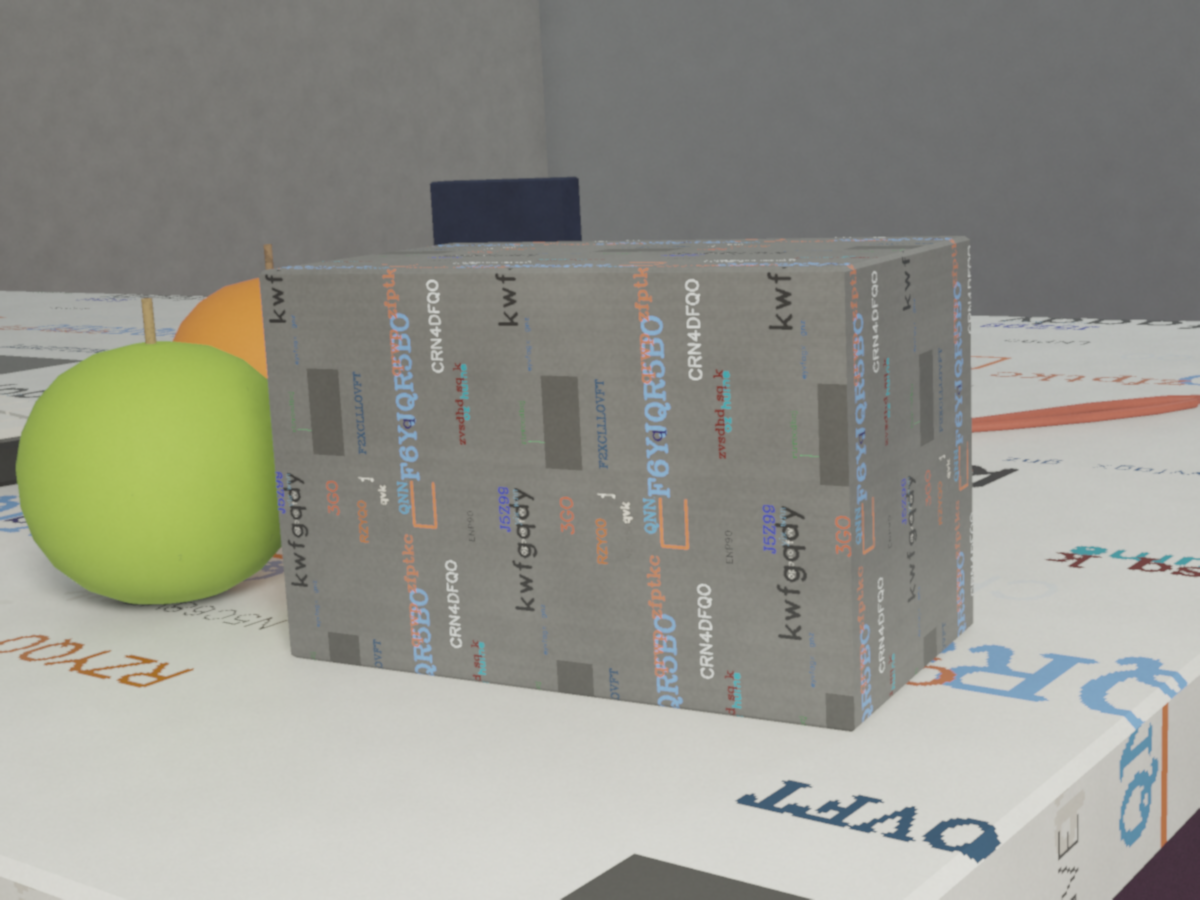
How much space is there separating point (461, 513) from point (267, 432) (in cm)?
7.8

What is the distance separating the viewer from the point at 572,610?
1.014 ft

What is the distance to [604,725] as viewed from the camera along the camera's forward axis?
297mm

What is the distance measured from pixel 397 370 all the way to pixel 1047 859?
143mm

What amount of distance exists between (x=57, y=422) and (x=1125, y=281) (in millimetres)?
4096

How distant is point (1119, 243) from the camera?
13.740 ft

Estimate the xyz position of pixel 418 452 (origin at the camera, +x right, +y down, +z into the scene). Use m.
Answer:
(-0.034, 0.000, 0.319)

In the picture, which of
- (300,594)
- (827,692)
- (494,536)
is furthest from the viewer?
(300,594)

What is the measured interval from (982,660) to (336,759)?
0.121m

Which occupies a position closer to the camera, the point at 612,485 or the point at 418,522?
the point at 612,485

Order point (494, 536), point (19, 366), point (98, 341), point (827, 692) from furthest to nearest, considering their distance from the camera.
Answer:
1. point (98, 341)
2. point (19, 366)
3. point (494, 536)
4. point (827, 692)

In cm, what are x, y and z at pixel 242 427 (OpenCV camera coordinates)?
(-7.7, -0.5, 37.2)

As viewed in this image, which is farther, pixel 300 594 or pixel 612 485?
pixel 300 594

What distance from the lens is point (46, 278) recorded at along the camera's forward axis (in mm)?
3886

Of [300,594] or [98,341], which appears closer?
[300,594]

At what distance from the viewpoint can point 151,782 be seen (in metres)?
0.280

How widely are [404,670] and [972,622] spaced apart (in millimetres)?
113

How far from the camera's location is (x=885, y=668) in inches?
11.73

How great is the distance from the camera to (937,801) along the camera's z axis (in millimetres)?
257

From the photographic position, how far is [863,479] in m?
0.284

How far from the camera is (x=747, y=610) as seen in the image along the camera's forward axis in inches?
11.48

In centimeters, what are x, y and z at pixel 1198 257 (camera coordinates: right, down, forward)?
(142.0, -45.7, 407.6)

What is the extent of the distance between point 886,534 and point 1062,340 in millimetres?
494
